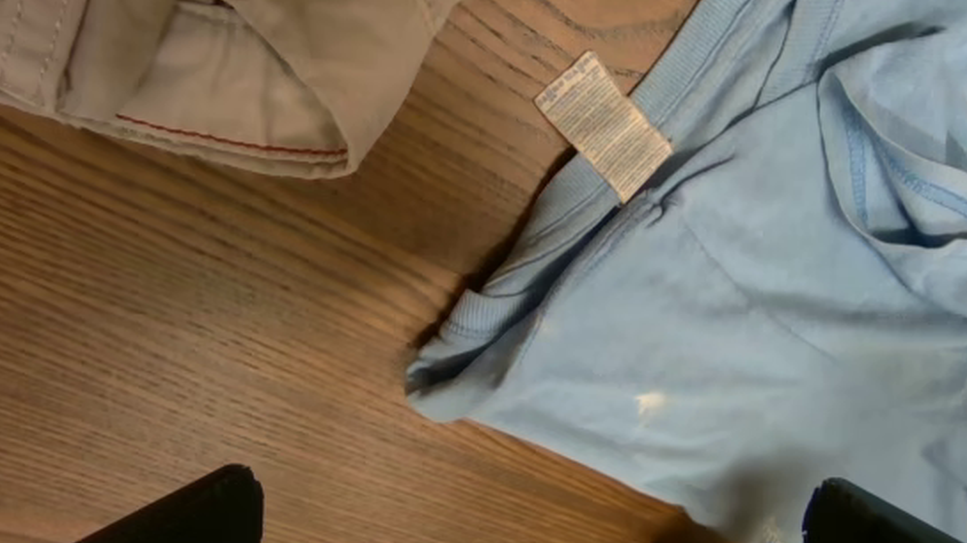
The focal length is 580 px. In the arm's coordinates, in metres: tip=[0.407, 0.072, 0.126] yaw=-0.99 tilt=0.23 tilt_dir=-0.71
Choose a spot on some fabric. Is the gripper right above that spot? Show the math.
Fabric: pixel (751, 336)
Where the gripper would land: (459, 250)
Offset right in the image ≈ 0.125 m
Offset up in the image ≈ -0.045 m
Image right, in the arm's axes = (cos(yaw), sin(yaw)) = (cos(-0.99), sin(-0.99)) = (0.549, -0.836)
Image up, in the arm's axes = (-sin(yaw), cos(yaw)) = (0.836, 0.549)
Move = offset right × image right + offset up × image up = 0.125 × (0.549, -0.836) + (-0.045) × (0.836, 0.549) = (0.031, -0.129) m
Goal = tip + move = (0.407, 0.072) + (0.031, -0.129) = (0.438, -0.057) m
Distance to move = √(0.031² + (-0.129)²) = 0.133 m
Lined up (within 0.02 m)? 0.133 ≥ 0.02, so no
